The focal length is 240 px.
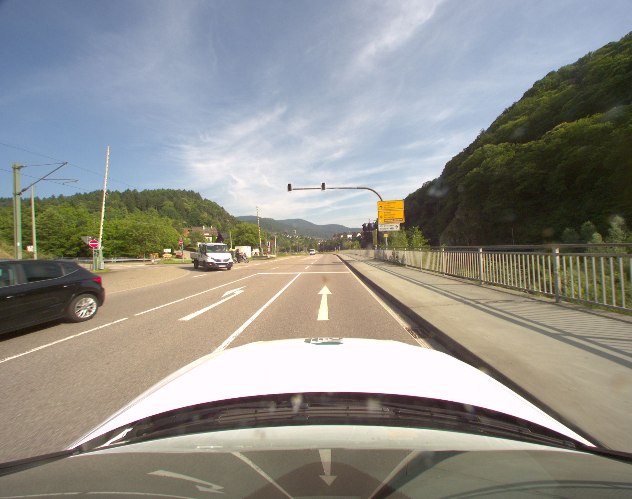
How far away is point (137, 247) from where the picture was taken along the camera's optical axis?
56254 millimetres

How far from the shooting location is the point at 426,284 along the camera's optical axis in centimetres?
820

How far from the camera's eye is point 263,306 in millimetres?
6417

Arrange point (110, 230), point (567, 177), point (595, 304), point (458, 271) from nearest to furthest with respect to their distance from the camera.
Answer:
point (595, 304) → point (458, 271) → point (110, 230) → point (567, 177)

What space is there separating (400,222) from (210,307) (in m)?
17.5

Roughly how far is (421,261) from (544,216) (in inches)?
3300

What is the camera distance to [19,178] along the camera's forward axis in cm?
1547

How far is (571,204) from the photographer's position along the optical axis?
204ft

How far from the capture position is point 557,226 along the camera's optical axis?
61.6 meters

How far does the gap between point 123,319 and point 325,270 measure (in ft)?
41.3

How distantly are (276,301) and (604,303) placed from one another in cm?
758

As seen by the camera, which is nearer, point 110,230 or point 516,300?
point 516,300

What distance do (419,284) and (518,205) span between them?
8883 cm

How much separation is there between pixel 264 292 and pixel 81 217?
8502 cm

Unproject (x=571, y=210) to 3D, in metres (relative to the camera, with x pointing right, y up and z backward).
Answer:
(64.17, 9.44, -60.43)

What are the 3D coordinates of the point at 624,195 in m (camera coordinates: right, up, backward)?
(66.83, 11.55, -52.06)

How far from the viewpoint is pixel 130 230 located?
174ft

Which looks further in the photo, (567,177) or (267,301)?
(567,177)

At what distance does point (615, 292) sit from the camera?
4838 mm

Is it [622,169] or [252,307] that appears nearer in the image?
[252,307]

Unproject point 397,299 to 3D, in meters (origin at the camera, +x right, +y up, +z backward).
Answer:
(2.02, -1.34, -6.22)

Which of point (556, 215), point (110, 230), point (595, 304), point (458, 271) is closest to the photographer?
point (595, 304)

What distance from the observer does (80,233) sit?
58220mm
